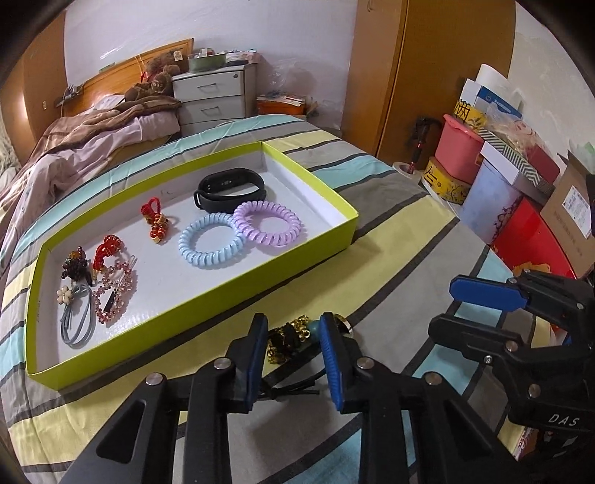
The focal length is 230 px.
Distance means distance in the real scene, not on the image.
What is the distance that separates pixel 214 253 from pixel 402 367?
14.7 centimetres

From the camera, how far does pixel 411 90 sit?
0.60 metres

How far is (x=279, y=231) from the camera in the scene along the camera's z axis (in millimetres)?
184

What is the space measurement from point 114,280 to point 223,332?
0.11 meters

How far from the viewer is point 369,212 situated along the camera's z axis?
0.21 meters

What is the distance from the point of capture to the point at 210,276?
152 mm

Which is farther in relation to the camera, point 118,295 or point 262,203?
point 262,203

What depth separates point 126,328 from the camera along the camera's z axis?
0.397 feet

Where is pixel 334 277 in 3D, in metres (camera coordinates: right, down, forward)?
(0.028, 0.012, 0.161)

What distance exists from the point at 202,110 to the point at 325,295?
49.13 inches

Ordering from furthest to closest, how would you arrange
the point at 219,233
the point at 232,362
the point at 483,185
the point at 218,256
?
the point at 483,185 → the point at 219,233 → the point at 218,256 → the point at 232,362

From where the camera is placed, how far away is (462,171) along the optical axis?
633mm

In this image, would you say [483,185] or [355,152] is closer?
[355,152]

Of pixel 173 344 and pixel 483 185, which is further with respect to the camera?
pixel 483 185

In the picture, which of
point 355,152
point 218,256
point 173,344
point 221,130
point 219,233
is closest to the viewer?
point 173,344

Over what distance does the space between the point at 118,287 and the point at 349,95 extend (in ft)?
5.09

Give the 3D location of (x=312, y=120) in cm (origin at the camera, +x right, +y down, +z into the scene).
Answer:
(12.5, -99.9, 140.9)

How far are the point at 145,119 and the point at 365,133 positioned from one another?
103.1 centimetres

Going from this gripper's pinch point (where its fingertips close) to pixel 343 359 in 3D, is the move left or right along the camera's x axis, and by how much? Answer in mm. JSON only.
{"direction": "right", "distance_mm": 19}

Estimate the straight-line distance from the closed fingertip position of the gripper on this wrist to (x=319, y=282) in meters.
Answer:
0.04

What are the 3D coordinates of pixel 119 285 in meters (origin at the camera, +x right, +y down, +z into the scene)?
(-0.135, 0.019, 0.138)

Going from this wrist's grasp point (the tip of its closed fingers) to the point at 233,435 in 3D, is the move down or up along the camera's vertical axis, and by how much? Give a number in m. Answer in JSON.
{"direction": "down", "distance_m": 0.059}

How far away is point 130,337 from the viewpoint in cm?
9.6

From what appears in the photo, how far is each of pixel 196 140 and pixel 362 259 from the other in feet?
1.00

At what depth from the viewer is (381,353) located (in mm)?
127

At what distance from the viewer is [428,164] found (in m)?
0.77

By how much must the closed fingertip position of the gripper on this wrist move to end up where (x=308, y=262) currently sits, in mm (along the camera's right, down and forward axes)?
(10, -34, 25)
